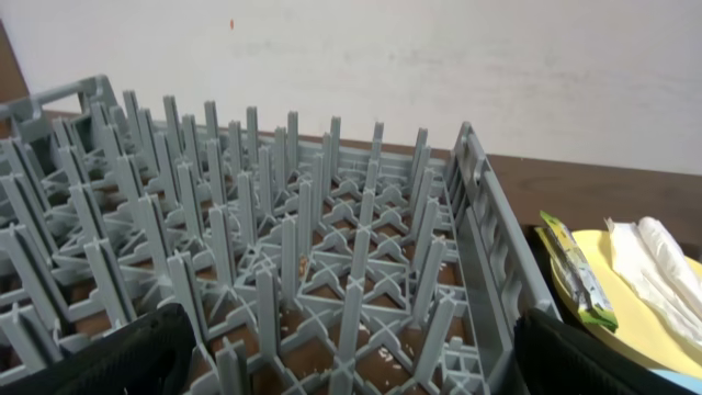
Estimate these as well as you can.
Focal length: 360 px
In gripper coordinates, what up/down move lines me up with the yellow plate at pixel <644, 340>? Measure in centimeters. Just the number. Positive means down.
16
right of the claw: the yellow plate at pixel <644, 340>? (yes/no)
yes
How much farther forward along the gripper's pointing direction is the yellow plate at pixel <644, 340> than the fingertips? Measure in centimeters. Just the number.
14
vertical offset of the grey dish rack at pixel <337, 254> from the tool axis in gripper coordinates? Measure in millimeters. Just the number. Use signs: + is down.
134
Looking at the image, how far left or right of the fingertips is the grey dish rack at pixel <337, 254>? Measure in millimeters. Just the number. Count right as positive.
-17
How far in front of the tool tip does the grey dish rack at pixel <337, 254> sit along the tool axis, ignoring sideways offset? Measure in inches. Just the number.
9
